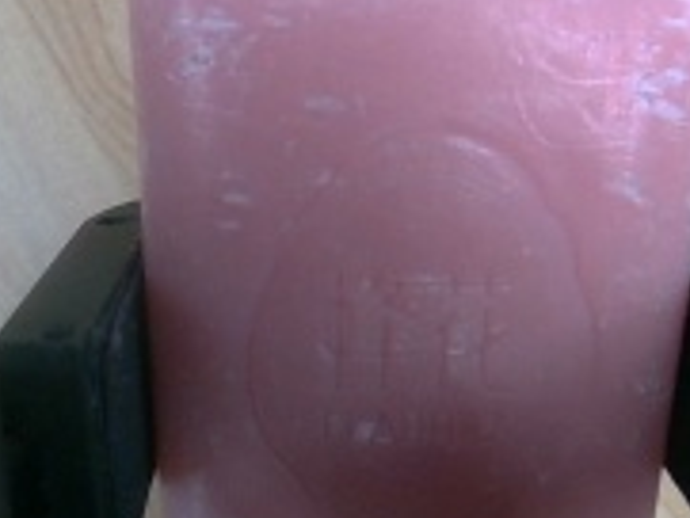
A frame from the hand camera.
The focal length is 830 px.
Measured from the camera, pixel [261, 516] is 85mm away.
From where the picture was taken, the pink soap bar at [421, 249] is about 74mm away.
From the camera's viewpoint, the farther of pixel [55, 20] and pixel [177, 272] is pixel [55, 20].
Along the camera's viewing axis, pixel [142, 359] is 82mm out.
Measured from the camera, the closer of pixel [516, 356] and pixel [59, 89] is pixel [516, 356].
